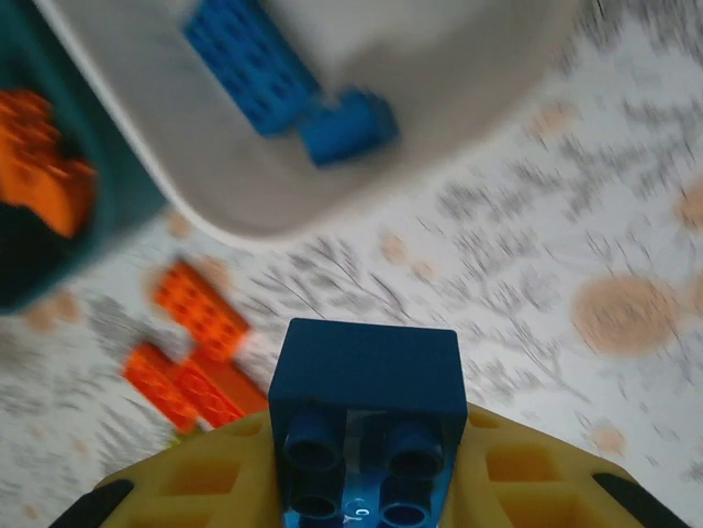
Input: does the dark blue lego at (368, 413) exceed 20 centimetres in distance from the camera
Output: No.
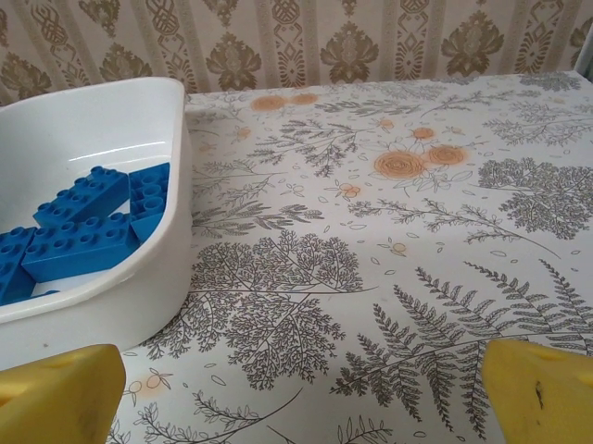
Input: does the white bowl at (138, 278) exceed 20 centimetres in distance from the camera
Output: No.
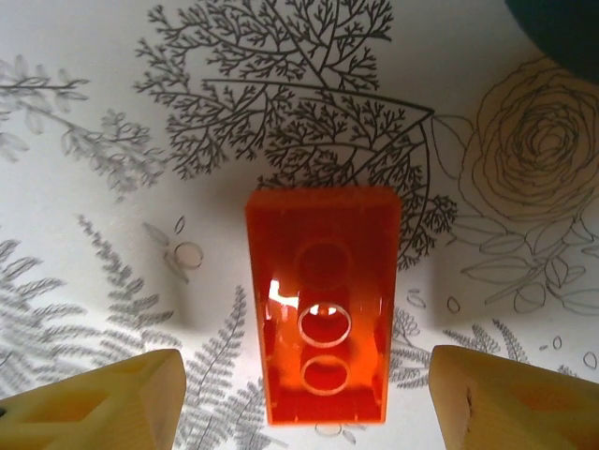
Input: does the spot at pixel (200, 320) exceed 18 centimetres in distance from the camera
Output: No.
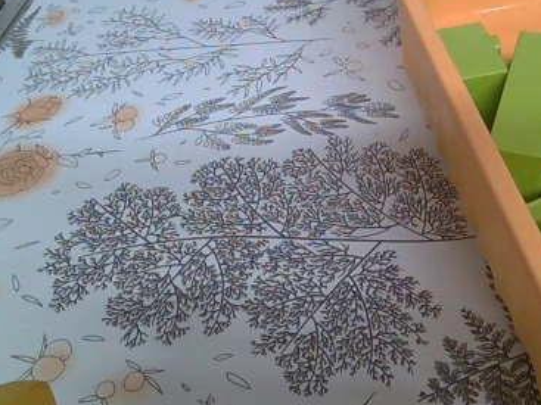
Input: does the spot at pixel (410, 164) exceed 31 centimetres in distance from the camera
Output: No.
